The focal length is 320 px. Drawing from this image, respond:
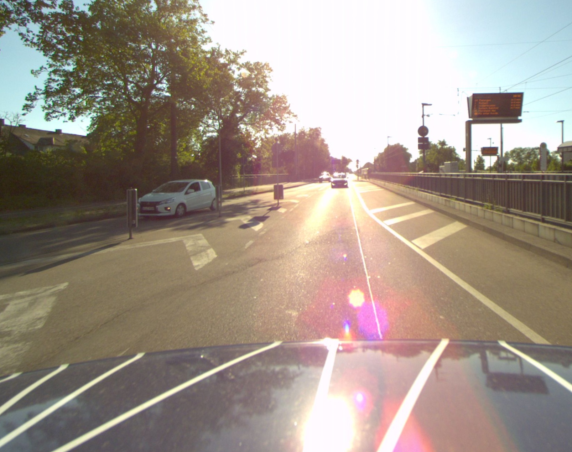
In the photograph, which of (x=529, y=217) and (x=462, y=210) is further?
(x=462, y=210)

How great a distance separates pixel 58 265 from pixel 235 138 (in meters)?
28.1

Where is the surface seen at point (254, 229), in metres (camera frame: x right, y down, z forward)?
(-0.85, 0.07, 10.39)

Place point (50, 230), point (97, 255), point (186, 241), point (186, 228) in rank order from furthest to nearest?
point (50, 230) → point (186, 228) → point (186, 241) → point (97, 255)

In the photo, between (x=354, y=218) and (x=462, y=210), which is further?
(x=354, y=218)

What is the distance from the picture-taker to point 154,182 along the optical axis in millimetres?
24023

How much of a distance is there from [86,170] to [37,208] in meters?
3.61

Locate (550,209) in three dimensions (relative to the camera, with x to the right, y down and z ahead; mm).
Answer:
(4948, -268, 5369)

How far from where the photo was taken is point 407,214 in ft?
38.5

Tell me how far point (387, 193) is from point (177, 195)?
14.5 m

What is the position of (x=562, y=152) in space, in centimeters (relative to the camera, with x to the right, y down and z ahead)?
(1785, -454, 1792)

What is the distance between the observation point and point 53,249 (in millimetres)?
9217

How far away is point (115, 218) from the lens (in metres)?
14.8

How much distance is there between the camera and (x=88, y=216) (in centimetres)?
1524

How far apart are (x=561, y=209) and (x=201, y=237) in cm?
838

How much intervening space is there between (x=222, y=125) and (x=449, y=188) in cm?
2881

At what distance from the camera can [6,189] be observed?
17045 millimetres

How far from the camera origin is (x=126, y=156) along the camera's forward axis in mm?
22872

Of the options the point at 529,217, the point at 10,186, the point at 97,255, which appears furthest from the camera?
the point at 10,186

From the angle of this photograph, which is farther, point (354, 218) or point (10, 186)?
point (10, 186)

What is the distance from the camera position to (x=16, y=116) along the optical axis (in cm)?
1749

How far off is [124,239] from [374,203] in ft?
37.2

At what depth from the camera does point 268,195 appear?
25920mm
